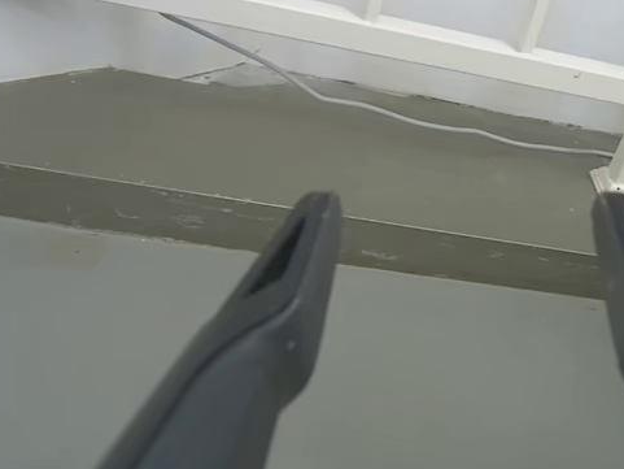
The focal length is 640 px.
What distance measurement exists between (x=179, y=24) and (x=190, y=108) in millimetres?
125

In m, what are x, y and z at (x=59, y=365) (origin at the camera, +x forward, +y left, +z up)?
(0.642, 0.225, -0.117)

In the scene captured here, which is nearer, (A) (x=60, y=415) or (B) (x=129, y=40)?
(A) (x=60, y=415)

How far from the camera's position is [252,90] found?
90.8 cm

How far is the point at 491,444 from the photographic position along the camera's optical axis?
60.8cm

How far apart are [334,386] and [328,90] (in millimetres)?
475

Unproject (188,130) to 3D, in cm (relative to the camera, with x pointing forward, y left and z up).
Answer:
(81.8, 14.9, 12.9)

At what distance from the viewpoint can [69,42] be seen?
2.844 ft

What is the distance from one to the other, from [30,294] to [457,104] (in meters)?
0.623

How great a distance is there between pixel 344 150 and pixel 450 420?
14.49 inches

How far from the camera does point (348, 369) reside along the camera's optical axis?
66.2 centimetres

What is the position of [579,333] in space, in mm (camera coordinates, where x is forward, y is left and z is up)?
(721, -315, -120)

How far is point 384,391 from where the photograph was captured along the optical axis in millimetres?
645

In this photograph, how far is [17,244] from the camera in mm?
747

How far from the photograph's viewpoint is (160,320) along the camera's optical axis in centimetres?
68.9

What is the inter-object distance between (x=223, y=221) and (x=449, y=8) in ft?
1.565

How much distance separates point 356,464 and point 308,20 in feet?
1.531

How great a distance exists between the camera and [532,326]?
722 millimetres

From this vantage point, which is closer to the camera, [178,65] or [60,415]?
[60,415]

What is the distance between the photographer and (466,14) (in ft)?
3.026

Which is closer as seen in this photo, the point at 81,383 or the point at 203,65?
the point at 81,383
